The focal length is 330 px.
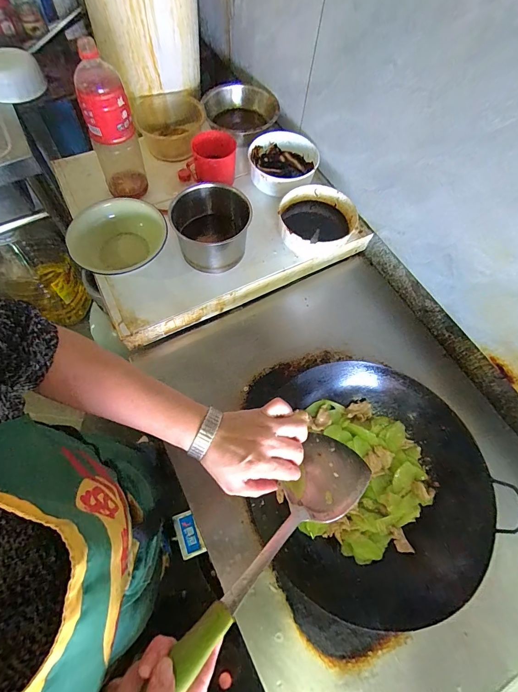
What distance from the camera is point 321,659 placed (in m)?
0.517

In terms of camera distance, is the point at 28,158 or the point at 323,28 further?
the point at 28,158

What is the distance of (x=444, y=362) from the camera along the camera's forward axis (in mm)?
750

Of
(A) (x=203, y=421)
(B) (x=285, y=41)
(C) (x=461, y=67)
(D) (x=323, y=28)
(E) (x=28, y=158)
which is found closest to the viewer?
(A) (x=203, y=421)

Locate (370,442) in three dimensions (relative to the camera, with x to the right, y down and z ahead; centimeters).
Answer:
(20.2, 17.5, 62.0)

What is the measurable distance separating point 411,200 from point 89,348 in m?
0.642

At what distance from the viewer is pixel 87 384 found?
0.351 meters

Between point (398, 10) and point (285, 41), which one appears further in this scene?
point (285, 41)

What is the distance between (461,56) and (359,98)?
0.218 metres

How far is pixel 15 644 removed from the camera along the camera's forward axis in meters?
0.211

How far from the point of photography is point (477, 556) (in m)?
0.502

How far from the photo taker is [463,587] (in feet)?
1.580

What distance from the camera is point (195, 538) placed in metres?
0.650

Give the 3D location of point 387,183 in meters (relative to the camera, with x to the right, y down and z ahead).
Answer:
(0.264, -0.337, 0.685)

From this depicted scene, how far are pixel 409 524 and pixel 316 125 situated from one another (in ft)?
2.842

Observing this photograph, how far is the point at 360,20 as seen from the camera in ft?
1.882

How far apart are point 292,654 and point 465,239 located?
2.391 ft

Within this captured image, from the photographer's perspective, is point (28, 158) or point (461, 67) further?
point (28, 158)

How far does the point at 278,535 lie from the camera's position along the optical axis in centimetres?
37.3

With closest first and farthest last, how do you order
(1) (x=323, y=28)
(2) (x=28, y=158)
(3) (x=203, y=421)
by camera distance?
(3) (x=203, y=421), (1) (x=323, y=28), (2) (x=28, y=158)

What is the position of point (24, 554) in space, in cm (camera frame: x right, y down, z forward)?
(-17.2, 15.2, 23.7)

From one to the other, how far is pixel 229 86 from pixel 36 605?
110.0 cm

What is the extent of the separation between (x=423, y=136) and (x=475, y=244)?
20.4 centimetres
